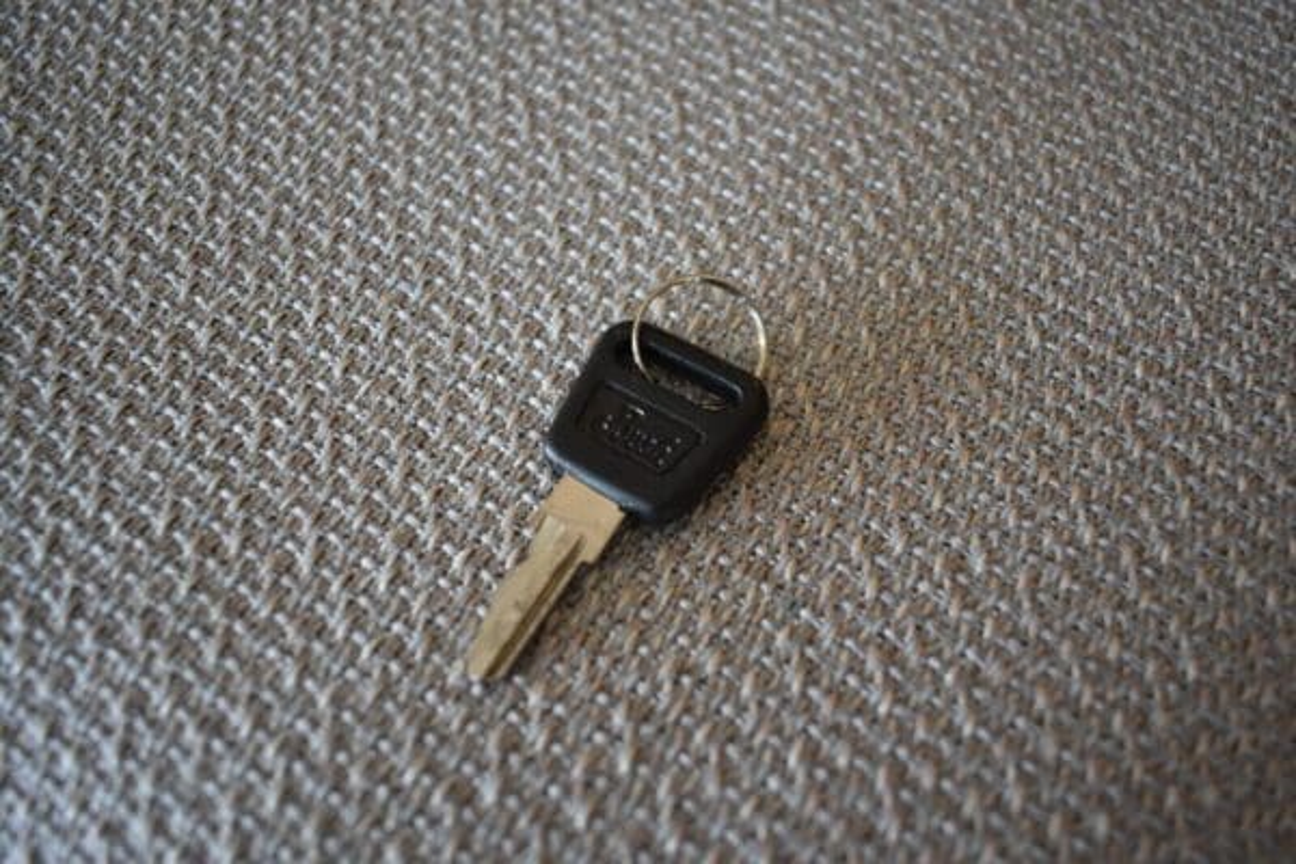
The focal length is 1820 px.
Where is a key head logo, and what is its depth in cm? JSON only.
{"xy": [638, 430], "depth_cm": 28.7}
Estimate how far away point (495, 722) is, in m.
0.268
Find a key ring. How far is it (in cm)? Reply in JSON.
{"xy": [711, 284], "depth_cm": 30.3}
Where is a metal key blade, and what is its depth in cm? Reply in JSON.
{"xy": [543, 573], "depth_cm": 27.7}
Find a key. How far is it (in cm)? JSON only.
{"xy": [618, 469], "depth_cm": 28.4}
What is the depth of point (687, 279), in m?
0.301
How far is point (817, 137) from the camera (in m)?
0.326
